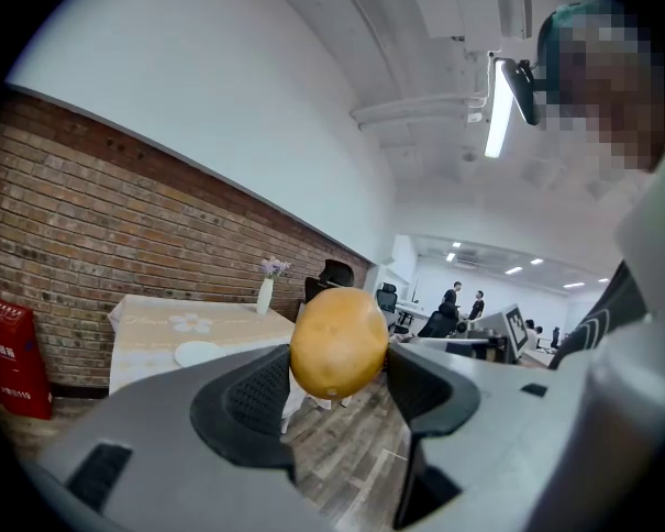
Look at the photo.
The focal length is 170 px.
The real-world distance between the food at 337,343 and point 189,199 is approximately 4ft.
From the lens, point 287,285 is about 5ft away.
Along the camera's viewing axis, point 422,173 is 8ft out.
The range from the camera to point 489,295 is 15ft.
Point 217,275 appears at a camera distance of 3ft.
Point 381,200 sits 8ft from the camera.
